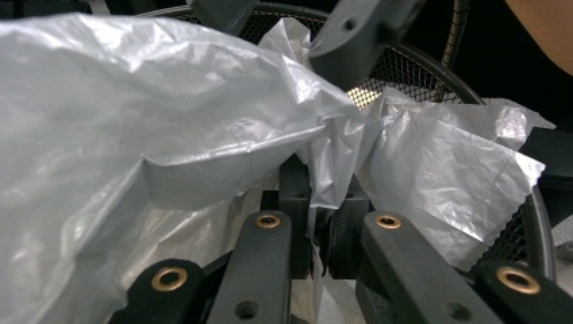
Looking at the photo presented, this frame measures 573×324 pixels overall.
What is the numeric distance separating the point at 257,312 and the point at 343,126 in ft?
0.178

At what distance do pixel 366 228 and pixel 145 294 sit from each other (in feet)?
0.160

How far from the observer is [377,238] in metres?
0.066

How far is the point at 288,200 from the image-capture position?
0.077 m

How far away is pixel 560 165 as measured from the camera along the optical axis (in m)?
0.369

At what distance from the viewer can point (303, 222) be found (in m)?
0.078

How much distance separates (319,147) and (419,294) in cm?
4.6

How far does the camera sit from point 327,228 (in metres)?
0.079

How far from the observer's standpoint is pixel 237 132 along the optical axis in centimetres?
8.2

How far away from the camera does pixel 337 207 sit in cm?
7.7

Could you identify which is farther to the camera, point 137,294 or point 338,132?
point 338,132

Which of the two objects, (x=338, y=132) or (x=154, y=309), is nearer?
(x=154, y=309)

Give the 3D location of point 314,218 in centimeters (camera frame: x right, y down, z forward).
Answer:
(0.7, 1.5, 7.8)

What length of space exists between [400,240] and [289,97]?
4.7 cm

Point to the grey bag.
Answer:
(168,122)

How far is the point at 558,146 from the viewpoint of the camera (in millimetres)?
389

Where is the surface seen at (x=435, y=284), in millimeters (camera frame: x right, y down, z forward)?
(27, 22, 53)
